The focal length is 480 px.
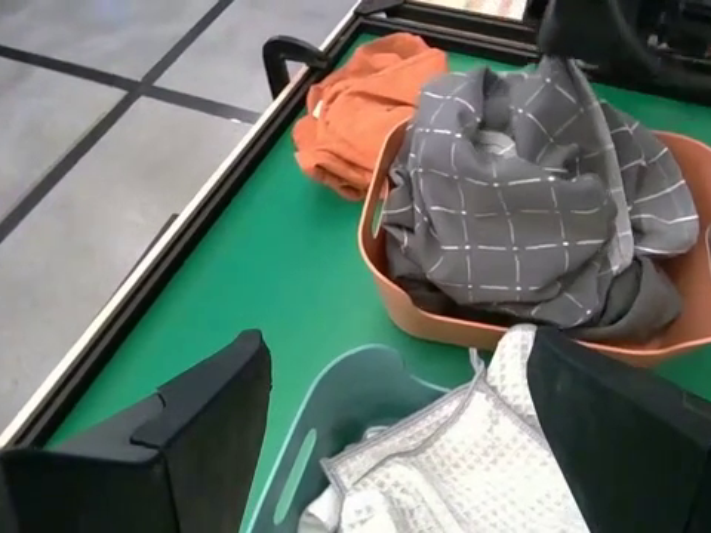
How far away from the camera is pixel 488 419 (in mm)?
313

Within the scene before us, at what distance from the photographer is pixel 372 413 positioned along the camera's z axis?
0.364 metres

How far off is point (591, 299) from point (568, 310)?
1.9 centimetres

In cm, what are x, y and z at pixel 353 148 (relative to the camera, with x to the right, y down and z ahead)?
(-0.3, -12.8, 52.3)

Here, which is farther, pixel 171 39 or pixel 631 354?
pixel 171 39

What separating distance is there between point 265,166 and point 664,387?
1.816 feet

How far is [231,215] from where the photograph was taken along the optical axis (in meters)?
0.547

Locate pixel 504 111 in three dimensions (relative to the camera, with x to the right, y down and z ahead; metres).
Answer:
(0.117, -0.122, 0.380)

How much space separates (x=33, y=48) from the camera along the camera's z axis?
7.918 ft

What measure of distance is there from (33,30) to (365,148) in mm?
2844

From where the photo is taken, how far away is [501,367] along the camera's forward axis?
13.03 inches

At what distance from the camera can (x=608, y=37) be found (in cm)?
28.5

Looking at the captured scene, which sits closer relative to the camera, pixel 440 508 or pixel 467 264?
pixel 440 508

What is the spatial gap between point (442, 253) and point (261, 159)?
300 mm

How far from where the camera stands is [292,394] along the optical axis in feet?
1.405

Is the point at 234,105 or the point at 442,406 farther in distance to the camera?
the point at 234,105

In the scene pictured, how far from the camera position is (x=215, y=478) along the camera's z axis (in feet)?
0.239
